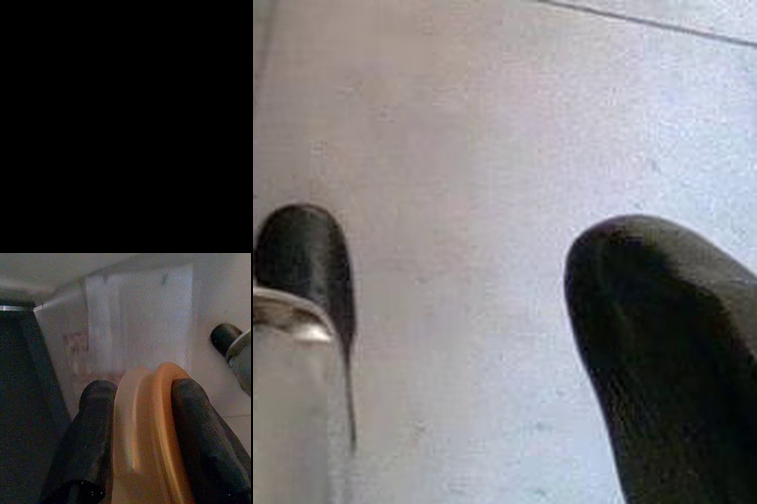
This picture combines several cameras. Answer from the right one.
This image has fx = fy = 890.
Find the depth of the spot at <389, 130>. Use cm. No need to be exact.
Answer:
63 cm.
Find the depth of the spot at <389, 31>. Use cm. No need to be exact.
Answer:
62 cm.
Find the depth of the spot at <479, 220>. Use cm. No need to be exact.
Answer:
64 cm.
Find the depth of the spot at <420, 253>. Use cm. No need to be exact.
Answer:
64 cm.
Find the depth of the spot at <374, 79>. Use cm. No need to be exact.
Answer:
62 cm.
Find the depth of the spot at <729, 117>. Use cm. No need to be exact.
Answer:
67 cm.
